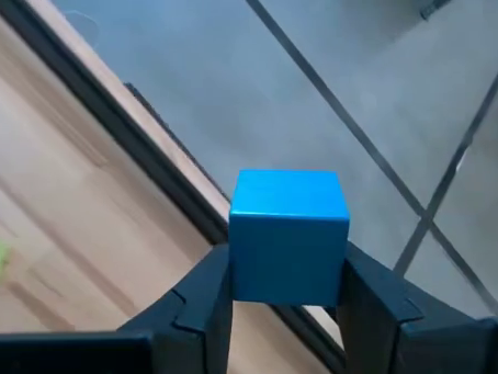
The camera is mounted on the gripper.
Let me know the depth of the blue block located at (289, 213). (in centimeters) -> Roughly 8.8 cm
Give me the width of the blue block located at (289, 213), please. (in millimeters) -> Roughly 30 mm
